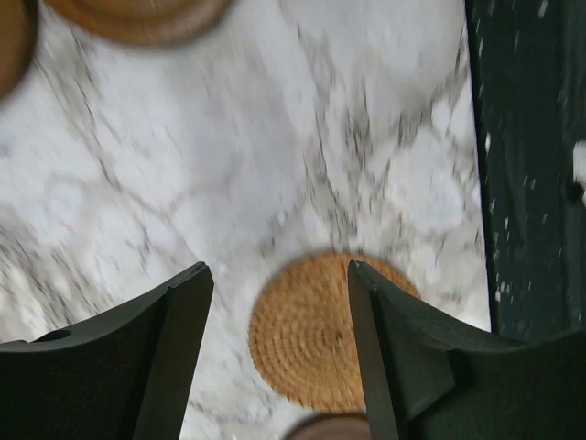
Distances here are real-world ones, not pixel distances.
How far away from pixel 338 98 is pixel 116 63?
114 millimetres

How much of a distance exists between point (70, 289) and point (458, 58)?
0.251 m

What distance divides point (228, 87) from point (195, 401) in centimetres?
19.4

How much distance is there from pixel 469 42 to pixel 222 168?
0.467 feet

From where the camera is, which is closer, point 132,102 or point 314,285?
point 132,102

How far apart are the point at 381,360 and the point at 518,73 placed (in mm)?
172

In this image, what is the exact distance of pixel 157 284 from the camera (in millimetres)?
210

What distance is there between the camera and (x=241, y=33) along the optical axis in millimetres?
177

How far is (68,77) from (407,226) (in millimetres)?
197

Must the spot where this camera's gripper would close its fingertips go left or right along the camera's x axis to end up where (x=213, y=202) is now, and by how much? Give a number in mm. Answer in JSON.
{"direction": "left", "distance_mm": 38}

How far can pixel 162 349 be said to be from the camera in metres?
0.094

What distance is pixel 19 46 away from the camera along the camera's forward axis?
170 mm

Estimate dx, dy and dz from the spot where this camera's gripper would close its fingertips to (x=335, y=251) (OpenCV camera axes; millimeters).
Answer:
(30, -3, 58)

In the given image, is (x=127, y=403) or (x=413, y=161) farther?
(x=413, y=161)

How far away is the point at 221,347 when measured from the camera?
22.2 cm

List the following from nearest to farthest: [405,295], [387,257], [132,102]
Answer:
[405,295] → [132,102] → [387,257]

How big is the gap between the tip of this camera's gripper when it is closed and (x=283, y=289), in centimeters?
6.5

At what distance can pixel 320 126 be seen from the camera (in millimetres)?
189

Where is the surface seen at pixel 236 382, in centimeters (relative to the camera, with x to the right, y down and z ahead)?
(-3.8, 10.1, 22.9)

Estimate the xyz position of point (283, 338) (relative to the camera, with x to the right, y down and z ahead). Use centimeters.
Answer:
(-0.8, 6.9, 21.8)

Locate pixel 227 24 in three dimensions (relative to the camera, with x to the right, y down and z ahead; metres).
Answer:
(-0.034, -0.099, 0.176)

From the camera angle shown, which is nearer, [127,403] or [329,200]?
[127,403]

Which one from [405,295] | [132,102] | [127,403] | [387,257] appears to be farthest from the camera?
[387,257]

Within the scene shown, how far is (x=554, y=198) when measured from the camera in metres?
0.202

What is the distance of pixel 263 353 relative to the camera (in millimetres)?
220

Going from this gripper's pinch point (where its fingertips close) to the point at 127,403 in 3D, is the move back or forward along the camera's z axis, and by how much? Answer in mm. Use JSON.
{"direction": "back", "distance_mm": 75}

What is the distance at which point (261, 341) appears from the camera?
218mm
